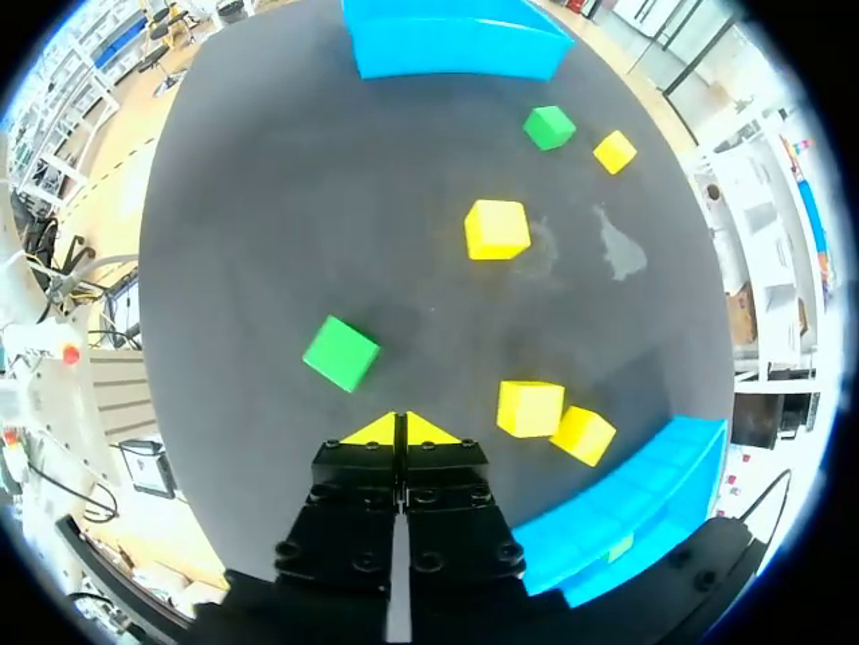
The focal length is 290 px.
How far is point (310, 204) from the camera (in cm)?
18.4
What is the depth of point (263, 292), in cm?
17.6
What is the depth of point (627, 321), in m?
0.181
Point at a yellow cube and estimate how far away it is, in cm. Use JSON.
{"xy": [529, 403], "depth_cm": 14.5}
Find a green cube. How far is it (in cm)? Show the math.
Location: (341, 352)
Endpoints: (315, 337), (366, 370)
Size in pixels = √((366 - 315)² + (370 - 337)²) = 61 px
Real size ≈ 3.2 cm
Depth = focal length · real size / size in pixels = 290 · 3.2 / 61 = 15.2 cm
